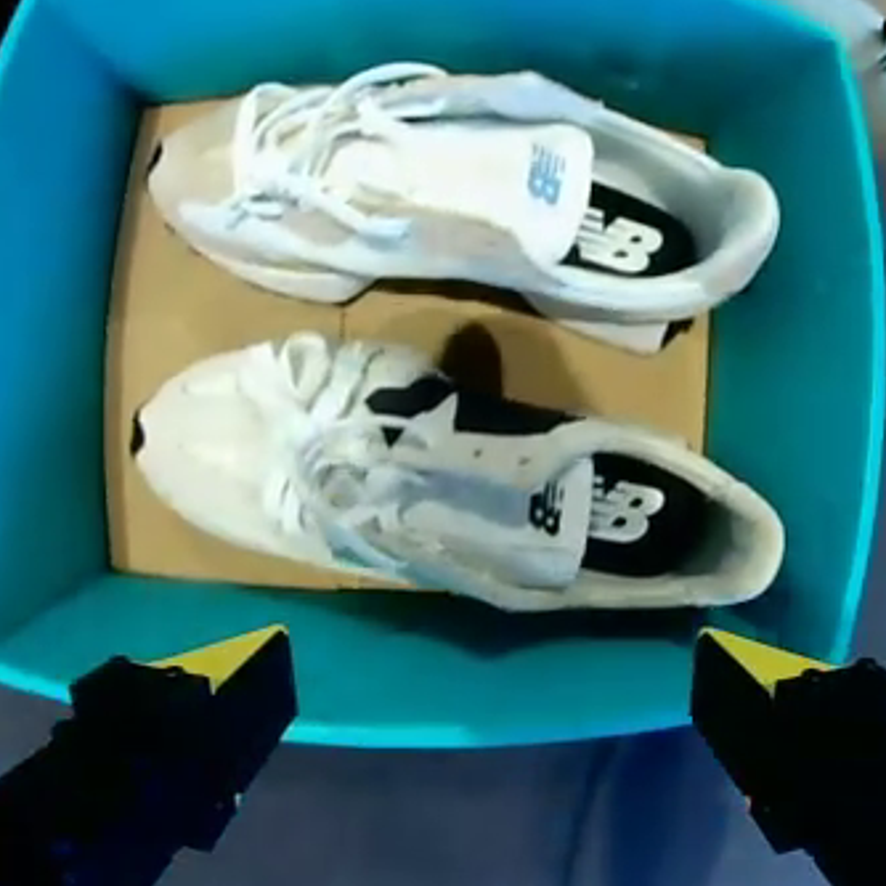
Would the NumPy slice img[:, img.shape[1] // 2:] include the shoe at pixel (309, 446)? Answer in JSON. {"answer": "no"}
Starting above the teal shoebox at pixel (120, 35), does the gripper need to move right in the image to reach the shoe? Answer in JSON. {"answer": "yes"}
Which side edge of the image is the teal shoebox close to, left or right? Answer in JSON. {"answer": "left"}
